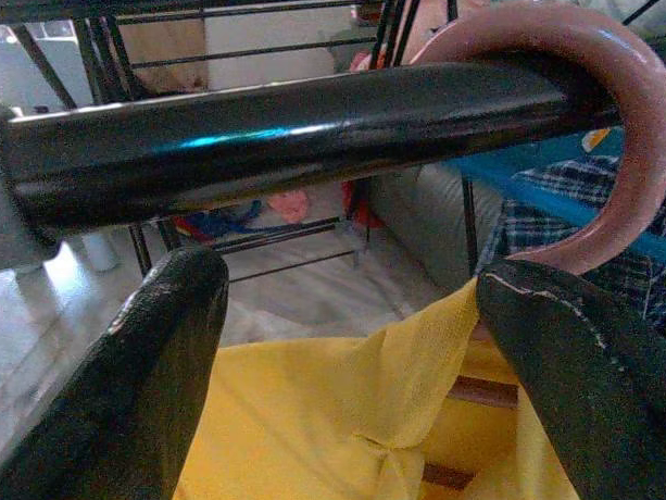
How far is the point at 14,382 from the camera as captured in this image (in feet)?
3.37

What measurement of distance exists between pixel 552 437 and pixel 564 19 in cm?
7.3

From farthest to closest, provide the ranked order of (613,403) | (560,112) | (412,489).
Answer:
(412,489) → (560,112) → (613,403)

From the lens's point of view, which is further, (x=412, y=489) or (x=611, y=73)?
(x=412, y=489)

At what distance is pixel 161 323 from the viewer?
6.7 centimetres

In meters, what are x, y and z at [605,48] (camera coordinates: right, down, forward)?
(0.049, -0.036, 0.078)

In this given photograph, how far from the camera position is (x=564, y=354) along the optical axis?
0.07 meters

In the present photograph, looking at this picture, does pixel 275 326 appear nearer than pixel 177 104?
No

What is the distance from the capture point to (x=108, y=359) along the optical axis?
6.0cm

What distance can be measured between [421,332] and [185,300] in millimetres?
62

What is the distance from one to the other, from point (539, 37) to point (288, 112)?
0.159 ft

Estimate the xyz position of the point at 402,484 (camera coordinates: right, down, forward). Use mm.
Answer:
(18, 62, 116)

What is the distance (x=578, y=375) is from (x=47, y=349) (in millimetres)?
1309

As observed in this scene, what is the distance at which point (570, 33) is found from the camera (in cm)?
7.8

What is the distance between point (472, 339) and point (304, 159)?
2.56 inches

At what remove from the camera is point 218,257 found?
0.314 feet

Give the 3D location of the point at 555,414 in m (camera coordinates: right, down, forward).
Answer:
(0.037, 0.027, 0.071)

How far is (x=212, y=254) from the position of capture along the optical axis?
0.309 feet

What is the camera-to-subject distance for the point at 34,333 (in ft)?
3.81

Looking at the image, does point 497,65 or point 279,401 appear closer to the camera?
point 497,65

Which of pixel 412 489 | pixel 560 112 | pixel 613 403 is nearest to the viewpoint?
pixel 613 403

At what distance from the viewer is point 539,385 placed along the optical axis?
3.00 inches
